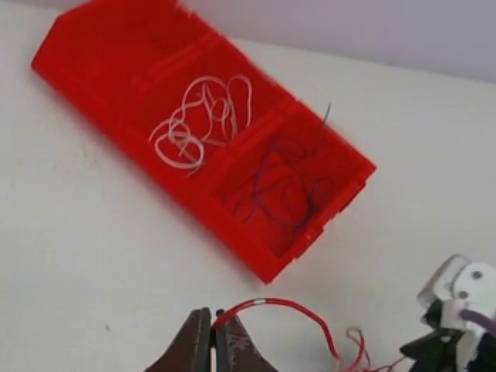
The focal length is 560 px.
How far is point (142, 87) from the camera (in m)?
0.583
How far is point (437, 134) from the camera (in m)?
0.787
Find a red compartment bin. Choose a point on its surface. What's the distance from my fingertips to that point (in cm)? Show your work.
Where the fingertips would meet: at (213, 321), depth ≈ 14.9 cm
Red compartment bin: at (239, 152), depth ≈ 57.6 cm
Ahead = object depth − fingertip depth = 57.6 − 14.9 = 42.7 cm
Right of the fingertips ≈ 2.2 cm
Down from the fingertips ≈ -12.5 cm
Straight-line distance = √(ahead² + right² + down²) = √(42.7² + 2.2² + (-12.5)²) = 44.5 cm
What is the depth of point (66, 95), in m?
0.618
